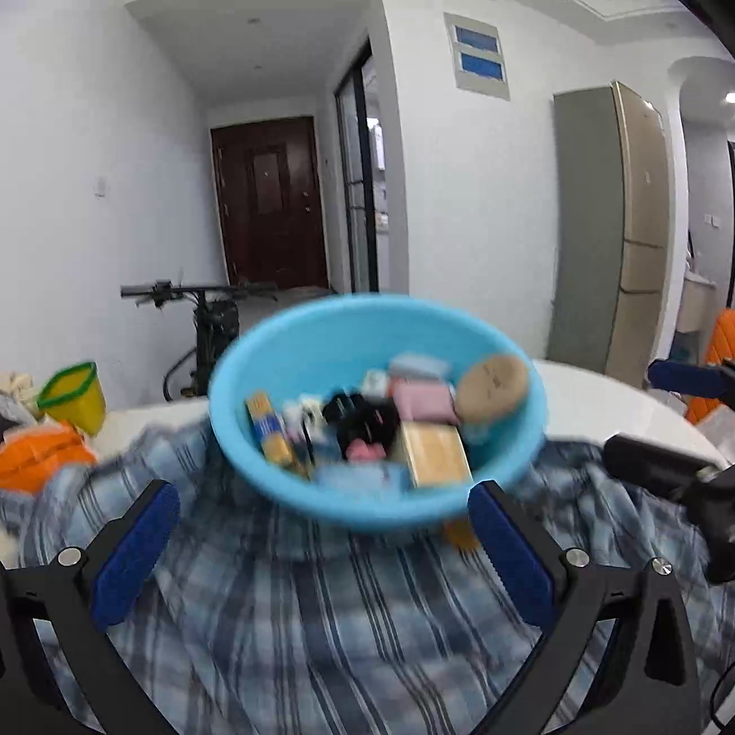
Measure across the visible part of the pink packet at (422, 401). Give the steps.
Physical size ≈ 5.9 cm
Edges: (393, 399), (453, 404)
Apparent size = √((453 - 393)² + (404 - 399)²) = 60 px
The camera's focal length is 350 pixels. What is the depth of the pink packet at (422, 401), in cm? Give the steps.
Depth = focal length · physical size / apparent size = 350 · 5.9 / 60 = 34.4 cm
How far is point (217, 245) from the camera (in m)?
3.438
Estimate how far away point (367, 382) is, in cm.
39.9
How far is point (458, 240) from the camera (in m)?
1.492
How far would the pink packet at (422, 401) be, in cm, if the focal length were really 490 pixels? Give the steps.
Depth = focal length · physical size / apparent size = 490 · 5.9 / 60 = 48.2 cm
